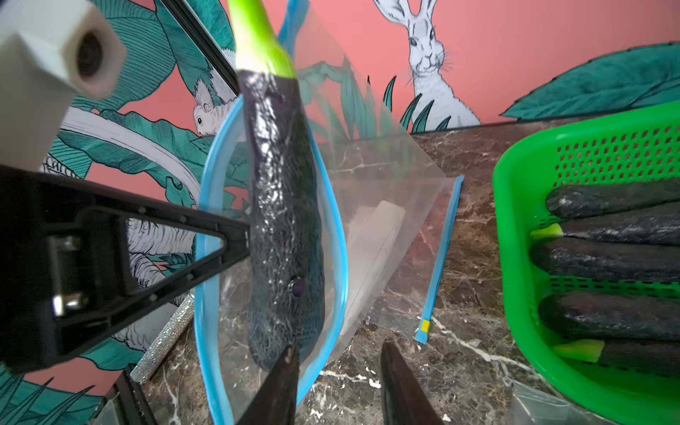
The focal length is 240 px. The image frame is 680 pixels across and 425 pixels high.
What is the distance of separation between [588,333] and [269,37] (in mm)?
332

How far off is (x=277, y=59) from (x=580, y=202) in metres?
0.36

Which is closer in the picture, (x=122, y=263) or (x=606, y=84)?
(x=122, y=263)

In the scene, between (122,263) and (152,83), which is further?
(152,83)

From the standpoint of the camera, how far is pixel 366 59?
49.8 cm

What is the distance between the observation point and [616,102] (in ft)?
1.21

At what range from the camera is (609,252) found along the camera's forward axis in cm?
23.6

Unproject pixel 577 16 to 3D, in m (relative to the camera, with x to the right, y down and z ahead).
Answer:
(0.328, -0.256, 0.324)

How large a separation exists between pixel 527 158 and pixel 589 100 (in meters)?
0.23

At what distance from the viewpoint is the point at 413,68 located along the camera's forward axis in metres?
0.47

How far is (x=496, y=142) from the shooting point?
0.42 m

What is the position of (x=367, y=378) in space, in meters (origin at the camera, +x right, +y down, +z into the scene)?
(0.042, 0.201, 0.320)

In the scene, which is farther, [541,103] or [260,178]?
[541,103]

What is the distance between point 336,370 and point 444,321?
165 mm

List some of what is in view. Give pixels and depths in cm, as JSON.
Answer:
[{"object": "dark purple eggplant", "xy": [285, 221], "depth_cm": 9.8}, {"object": "green basket", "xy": [507, 221], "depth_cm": 24.9}]

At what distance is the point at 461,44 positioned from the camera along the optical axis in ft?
1.33

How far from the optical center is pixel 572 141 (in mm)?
268

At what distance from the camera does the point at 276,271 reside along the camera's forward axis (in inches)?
4.08
